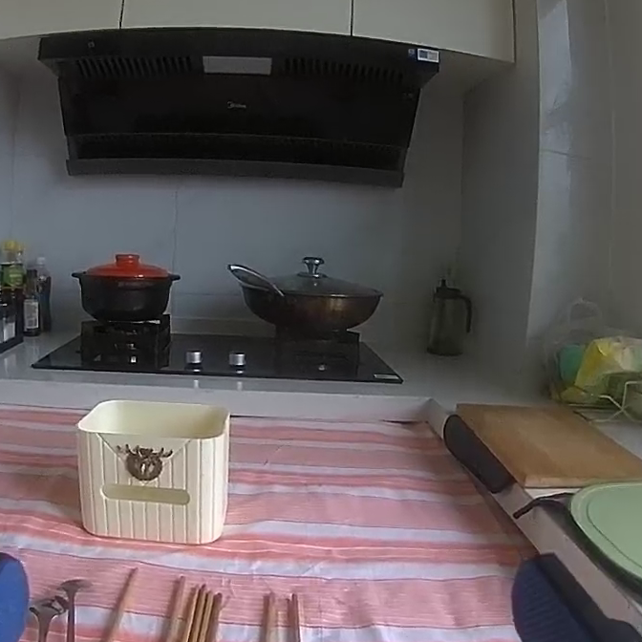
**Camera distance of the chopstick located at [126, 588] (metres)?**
Depth: 0.527 metres.

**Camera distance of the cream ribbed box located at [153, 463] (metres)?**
Depth: 0.604 metres.

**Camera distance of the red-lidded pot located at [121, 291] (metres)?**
Depth: 1.250 metres.

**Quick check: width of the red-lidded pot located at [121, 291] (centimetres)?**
Probably around 20.5 centimetres.

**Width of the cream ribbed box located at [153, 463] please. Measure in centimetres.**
My estimate is 16.4 centimetres.

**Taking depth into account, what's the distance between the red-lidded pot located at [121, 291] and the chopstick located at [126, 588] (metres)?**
About 0.845 metres.

